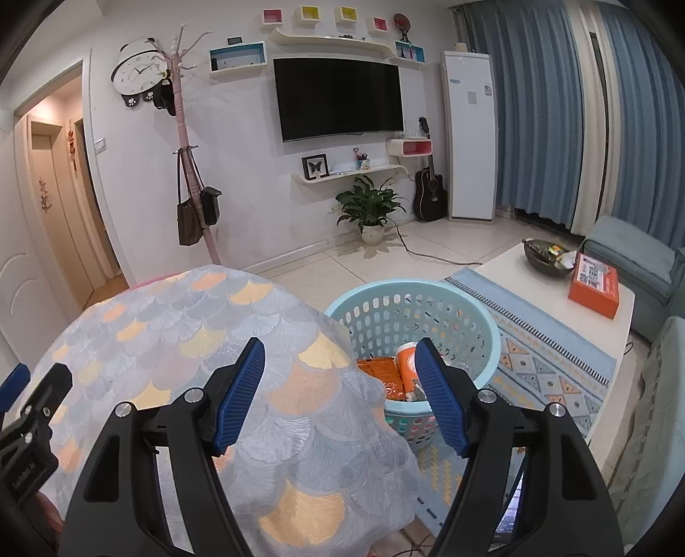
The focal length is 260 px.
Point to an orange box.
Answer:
(595, 279)

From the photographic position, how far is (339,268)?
6.082 ft

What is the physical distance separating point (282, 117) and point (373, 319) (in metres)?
1.58

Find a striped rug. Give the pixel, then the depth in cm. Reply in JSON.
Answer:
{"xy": [552, 343], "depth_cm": 55.8}

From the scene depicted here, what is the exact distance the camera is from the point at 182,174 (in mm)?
1249

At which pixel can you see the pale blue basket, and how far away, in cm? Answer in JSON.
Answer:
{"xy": [428, 300], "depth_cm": 46.0}

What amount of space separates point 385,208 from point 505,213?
4.944ft

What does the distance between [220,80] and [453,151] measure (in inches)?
79.76

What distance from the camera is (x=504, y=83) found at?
1680mm

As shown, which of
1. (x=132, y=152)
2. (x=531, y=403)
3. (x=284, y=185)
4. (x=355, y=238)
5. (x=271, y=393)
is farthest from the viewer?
(x=355, y=238)

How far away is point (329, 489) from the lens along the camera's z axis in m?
0.13

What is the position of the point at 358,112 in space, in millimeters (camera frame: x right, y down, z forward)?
(119, -1254, 1721)

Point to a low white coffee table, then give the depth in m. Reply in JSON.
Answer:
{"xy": [535, 279], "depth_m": 0.818}

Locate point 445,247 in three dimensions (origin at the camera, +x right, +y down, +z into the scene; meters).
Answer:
(0.811, -0.243, 1.969)

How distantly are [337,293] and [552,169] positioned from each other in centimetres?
226.5

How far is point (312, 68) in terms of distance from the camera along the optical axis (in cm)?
139.6

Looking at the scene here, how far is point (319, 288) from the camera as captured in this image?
1.67m

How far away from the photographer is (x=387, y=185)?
2.20 m

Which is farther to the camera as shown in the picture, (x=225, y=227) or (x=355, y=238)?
(x=355, y=238)

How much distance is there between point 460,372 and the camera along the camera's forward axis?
0.09m

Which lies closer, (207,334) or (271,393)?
(271,393)
